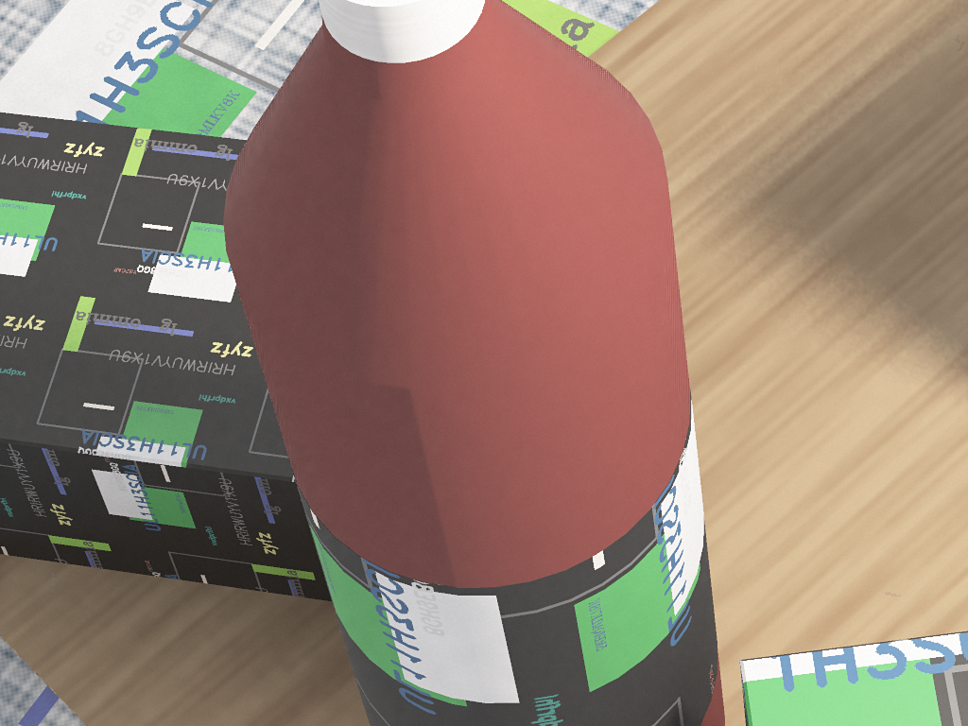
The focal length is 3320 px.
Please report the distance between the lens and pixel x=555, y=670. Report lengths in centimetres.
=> ~72.7 cm.
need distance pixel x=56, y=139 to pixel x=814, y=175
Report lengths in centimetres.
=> ~21.2 cm.
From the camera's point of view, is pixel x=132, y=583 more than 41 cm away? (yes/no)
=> Yes.
